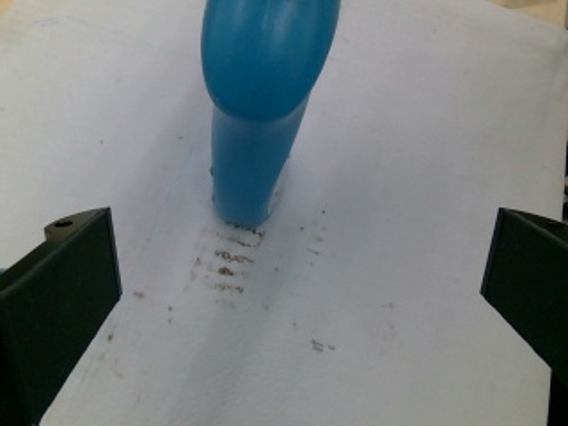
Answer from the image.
Q: Give me the depth of point (561, 187).
(a) 33.3 cm
(b) 9.8 cm
(c) 18.0 cm
(d) 5.3 cm
A: (a)
Q: does point (347, 158) sit further than 70 cm away from the lens
(a) Yes
(b) No
A: (b)
Q: How far does point (398, 54) lie from the point of view of this shot?
(a) 23.9 cm
(b) 36.0 cm
A: (b)
Q: Distance between point (260, 176) and point (347, 158) please
(a) 12.7 cm
(b) 7.2 cm
A: (a)
Q: checking depth order, point (354, 268) or point (425, 25) nearer the camera?
(a) point (354, 268)
(b) point (425, 25)
A: (a)
